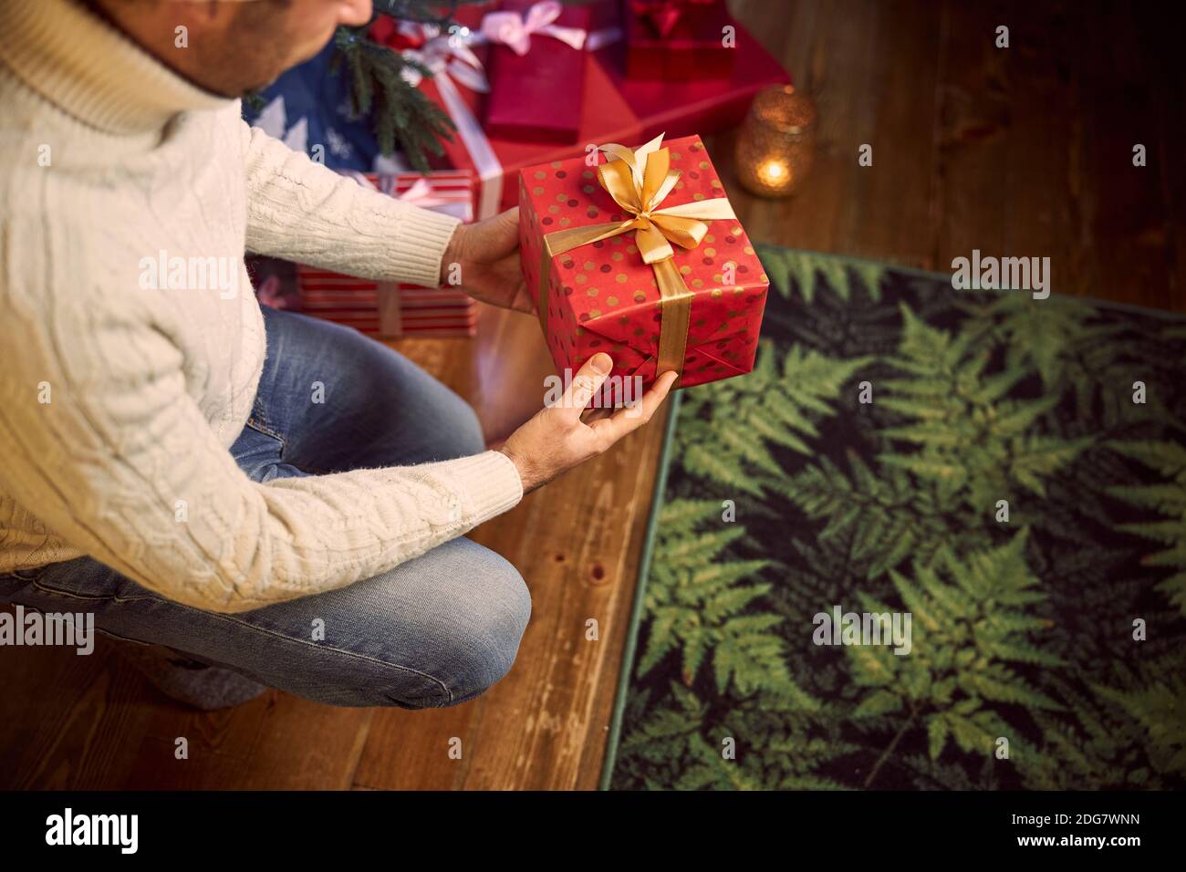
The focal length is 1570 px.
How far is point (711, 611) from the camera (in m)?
1.622
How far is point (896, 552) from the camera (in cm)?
167.1
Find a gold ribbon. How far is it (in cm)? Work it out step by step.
Location: (650, 235)
Edges: (633, 150), (676, 382)
Span in the image = sqrt((676 - 633)^2 + (382 - 150)^2) = 236 px
Real span ≈ 19.9 cm
Depth = focal length * real span / span in the image = 1570 * 19.9 / 236 = 132.4 cm
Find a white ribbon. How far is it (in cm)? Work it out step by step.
Location: (469, 127)
Edges: (431, 25), (497, 210)
Span in the image = sqrt((497 - 431)^2 + (210 - 25)^2) = 196 px
Real span ≈ 23.1 cm
Depth = focal length * real span / span in the image = 1570 * 23.1 / 196 = 185.0 cm
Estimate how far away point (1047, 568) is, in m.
1.666
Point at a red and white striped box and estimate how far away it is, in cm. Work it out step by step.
Location: (391, 295)
Edges: (358, 328), (467, 172)
Span in the image = sqrt((467 - 358)^2 + (328 - 172)^2) = 190 px
Real span ≈ 20.9 cm
Depth = focal length * real span / span in the image = 1570 * 20.9 / 190 = 172.7 cm
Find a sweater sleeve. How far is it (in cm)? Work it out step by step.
Location: (337, 218)
Edges: (247, 178), (439, 264)
Span in the image = sqrt((439 - 247)^2 + (264 - 178)^2) = 210 px
Real span ≈ 18.7 cm
Depth = focal length * real span / span in the image = 1570 * 18.7 / 210 = 139.8 cm
